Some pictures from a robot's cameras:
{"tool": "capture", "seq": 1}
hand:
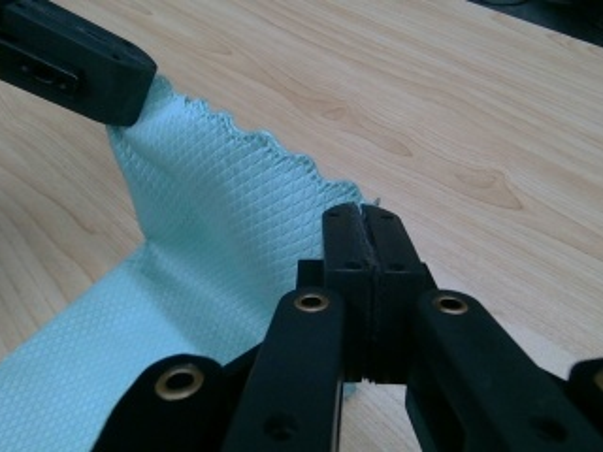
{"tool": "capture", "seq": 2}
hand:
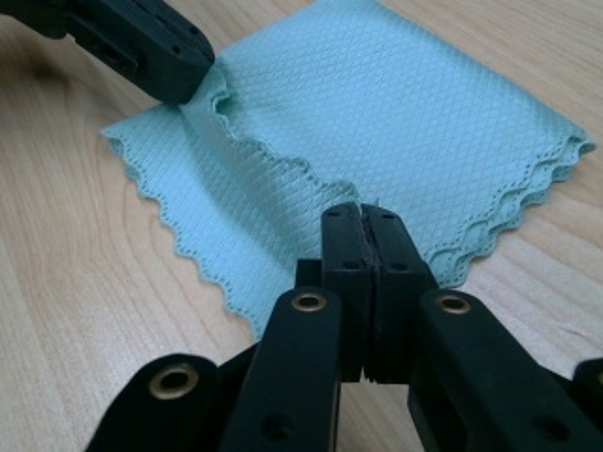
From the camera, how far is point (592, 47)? ~16.0 centimeters
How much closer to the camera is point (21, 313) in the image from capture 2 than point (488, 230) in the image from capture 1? 7.4 centimeters
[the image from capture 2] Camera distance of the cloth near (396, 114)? ~14.4 centimeters
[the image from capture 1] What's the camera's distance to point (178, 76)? ~29.9 centimeters
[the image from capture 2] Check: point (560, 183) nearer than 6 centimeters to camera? no
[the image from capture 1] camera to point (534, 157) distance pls ~23.0 centimeters
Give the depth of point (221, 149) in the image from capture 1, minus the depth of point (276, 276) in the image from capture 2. 2.2 centimeters
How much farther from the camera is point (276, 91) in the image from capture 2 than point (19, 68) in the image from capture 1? 2.8 centimeters
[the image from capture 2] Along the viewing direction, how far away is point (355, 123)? ~14.2 centimeters
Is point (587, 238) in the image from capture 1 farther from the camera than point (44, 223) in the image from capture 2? yes
